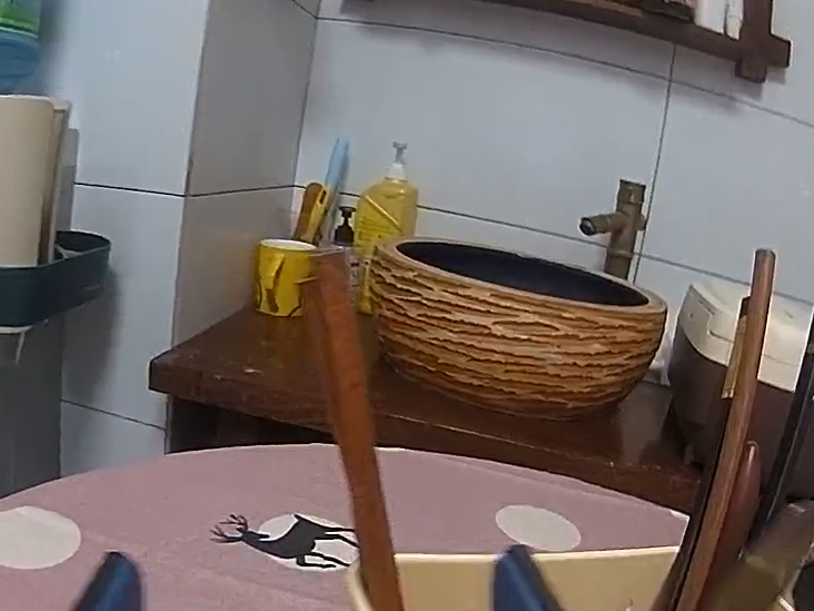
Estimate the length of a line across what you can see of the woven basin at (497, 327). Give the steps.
Real span ~ 33.1 cm
Edge pixels: (371, 300), (649, 364)
Span in the image = sqrt((649 - 371)**2 + (364 - 300)**2) = 285 px
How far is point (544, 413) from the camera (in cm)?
72.6
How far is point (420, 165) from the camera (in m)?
1.056
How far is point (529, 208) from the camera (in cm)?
103.1
